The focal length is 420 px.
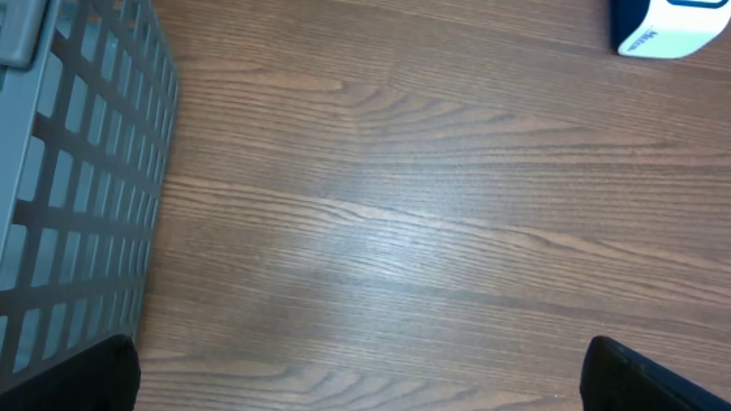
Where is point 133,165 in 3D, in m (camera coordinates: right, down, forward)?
(-0.161, -0.028, 0.288)

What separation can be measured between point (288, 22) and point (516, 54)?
0.248 meters

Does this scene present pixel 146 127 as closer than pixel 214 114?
Yes

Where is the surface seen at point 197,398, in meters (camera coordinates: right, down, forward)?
(-0.155, 0.178, 0.383)

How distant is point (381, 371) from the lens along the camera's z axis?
0.405 m

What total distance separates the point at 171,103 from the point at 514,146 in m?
0.342

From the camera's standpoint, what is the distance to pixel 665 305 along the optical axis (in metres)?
0.448

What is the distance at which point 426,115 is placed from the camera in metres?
0.444

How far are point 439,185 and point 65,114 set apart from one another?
327 millimetres

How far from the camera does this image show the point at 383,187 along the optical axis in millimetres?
428

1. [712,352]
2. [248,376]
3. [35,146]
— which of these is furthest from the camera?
[712,352]

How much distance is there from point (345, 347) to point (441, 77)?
293mm

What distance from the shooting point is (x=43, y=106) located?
0.178m

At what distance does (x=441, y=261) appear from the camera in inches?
16.74

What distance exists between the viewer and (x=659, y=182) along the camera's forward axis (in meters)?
0.466

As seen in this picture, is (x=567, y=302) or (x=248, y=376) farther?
(x=567, y=302)

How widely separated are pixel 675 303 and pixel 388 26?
422 mm

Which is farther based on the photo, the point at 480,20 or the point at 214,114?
the point at 480,20

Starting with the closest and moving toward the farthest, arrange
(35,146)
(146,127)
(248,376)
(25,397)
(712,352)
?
(25,397) → (35,146) → (146,127) → (248,376) → (712,352)

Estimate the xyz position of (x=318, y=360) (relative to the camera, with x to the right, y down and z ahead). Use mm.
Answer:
(-45, 147, 399)

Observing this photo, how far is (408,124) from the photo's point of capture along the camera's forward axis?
1.445 ft

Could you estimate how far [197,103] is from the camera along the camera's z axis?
41.8 centimetres

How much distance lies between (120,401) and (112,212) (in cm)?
20.7
